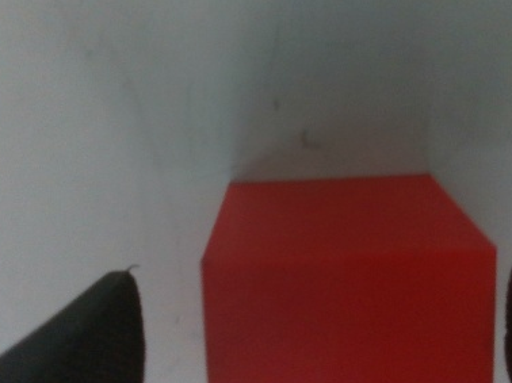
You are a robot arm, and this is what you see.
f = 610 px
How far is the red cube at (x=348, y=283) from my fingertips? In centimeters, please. 1.5 cm
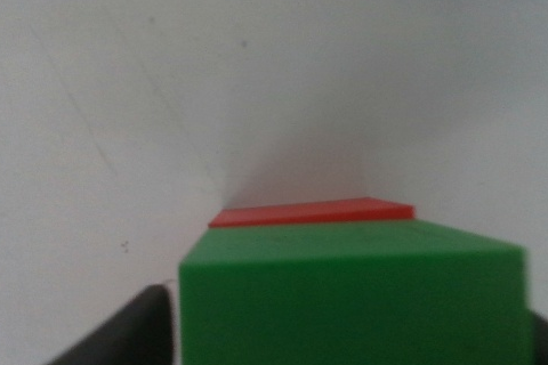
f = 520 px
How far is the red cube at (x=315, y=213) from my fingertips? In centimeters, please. 4.0 cm
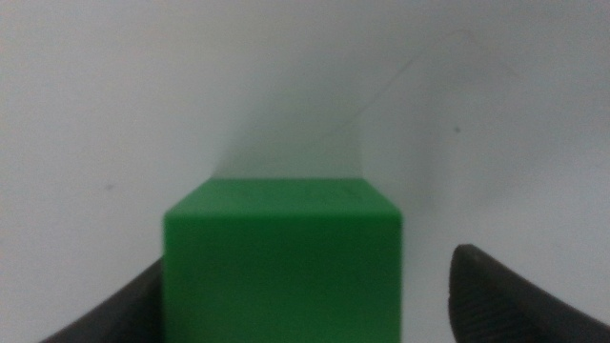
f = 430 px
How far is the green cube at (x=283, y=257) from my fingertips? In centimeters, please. 2.6 cm
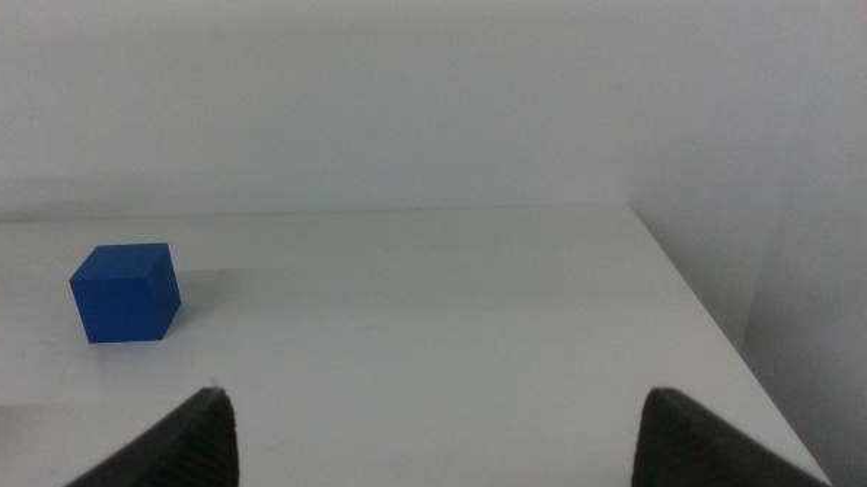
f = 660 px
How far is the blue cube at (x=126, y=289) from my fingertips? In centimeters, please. 36.3 cm
